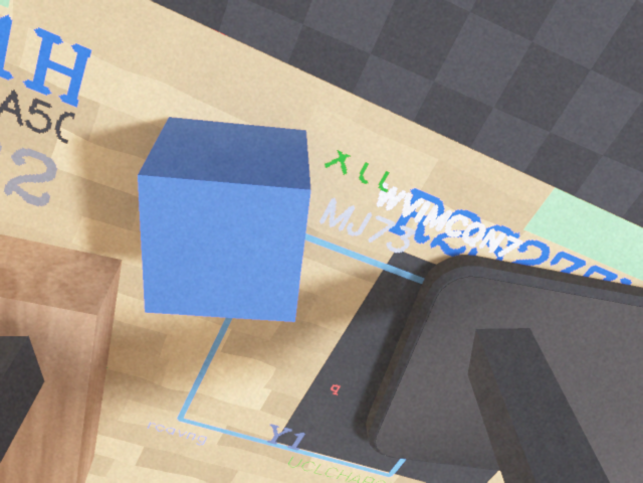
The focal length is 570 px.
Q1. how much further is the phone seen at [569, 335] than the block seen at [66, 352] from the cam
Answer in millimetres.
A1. 22 mm

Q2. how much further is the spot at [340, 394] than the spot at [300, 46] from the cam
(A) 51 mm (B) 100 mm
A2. (A) 51 mm

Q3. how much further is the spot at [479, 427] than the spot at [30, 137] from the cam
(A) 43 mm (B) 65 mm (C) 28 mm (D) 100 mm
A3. (A) 43 mm

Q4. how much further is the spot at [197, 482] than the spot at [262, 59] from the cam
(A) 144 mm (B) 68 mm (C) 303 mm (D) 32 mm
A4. (B) 68 mm

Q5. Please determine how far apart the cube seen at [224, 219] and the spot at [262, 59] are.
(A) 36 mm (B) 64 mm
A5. (A) 36 mm

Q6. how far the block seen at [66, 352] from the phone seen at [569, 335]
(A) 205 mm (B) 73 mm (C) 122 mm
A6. (C) 122 mm

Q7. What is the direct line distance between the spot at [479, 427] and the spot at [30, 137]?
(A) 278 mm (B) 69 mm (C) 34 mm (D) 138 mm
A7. (D) 138 mm

